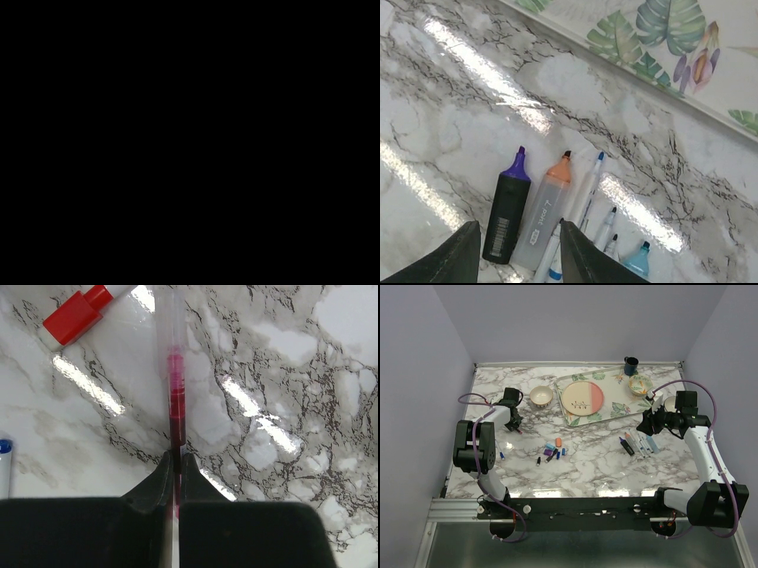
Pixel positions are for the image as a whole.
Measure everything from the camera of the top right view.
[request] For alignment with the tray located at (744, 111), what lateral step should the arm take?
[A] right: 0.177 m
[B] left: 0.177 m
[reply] [A]
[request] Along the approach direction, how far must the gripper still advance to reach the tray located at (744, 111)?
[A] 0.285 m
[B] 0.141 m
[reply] [B]
